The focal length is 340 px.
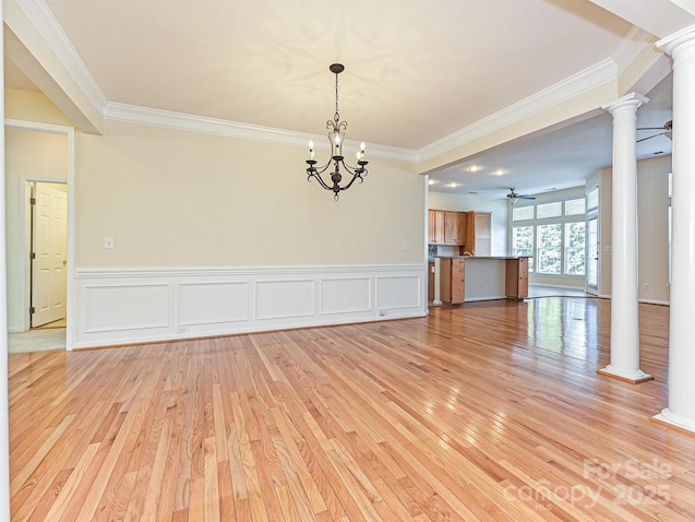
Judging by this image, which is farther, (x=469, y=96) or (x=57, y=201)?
(x=57, y=201)

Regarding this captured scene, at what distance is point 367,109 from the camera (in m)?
3.97

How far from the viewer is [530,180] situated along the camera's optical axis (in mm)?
8664

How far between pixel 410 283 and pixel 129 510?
15.6 ft

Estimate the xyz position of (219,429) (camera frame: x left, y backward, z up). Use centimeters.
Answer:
(78, -209, -103)

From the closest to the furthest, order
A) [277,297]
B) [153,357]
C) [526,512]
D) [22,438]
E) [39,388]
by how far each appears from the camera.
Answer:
[526,512]
[22,438]
[39,388]
[153,357]
[277,297]

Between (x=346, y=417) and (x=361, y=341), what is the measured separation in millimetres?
1972

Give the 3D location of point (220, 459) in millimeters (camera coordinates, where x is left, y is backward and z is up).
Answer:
(661, -1787, -1033)

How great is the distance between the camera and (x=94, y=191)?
3866 mm

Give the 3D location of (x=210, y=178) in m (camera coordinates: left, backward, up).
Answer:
(1.76, -4.38, 1.05)

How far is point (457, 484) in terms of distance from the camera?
1.60 m

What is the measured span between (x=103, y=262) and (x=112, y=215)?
548 millimetres

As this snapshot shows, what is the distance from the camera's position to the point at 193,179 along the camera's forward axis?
4293 mm

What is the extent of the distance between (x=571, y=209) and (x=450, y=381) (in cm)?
949

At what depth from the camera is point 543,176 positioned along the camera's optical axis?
26.9ft

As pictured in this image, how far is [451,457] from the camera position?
5.96 ft

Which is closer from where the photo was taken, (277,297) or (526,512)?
(526,512)

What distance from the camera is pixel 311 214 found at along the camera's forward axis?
4948 mm

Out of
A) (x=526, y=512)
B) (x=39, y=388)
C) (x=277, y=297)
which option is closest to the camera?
(x=526, y=512)

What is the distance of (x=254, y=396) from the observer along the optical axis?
2579 mm

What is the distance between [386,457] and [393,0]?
9.18ft

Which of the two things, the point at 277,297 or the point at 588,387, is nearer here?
the point at 588,387

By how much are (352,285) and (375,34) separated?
3371mm
